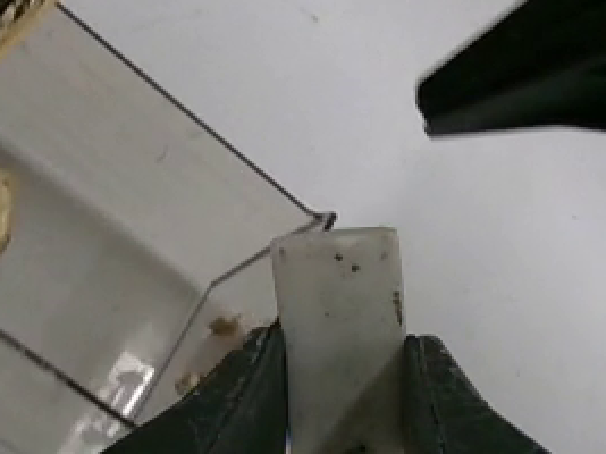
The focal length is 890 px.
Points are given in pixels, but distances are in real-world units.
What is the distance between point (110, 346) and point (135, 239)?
3.6 centimetres

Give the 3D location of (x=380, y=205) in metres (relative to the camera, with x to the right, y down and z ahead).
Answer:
(0.031, -0.008, 0.349)

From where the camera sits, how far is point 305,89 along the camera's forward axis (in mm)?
350

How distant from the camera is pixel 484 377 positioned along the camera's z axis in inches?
13.66

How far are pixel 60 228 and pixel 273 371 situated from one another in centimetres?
15.6

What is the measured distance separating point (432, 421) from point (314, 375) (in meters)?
0.04

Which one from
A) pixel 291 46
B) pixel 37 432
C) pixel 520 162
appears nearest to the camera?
pixel 37 432

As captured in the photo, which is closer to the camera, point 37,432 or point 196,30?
point 37,432

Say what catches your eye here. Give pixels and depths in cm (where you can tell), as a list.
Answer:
- small white block (341, 355): 13.9 cm
- open clear drawer (32, 182)

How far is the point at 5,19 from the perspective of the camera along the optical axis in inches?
5.80

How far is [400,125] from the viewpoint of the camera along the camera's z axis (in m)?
0.37

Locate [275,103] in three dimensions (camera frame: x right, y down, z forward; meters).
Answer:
(-0.010, -0.046, 0.338)

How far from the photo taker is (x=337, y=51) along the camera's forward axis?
1.207 ft

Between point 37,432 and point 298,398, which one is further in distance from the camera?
point 37,432

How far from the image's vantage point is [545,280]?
38.9cm

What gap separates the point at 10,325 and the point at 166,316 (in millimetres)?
48

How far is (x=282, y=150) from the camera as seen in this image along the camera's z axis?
0.33 m

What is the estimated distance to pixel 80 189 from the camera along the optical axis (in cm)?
28.0
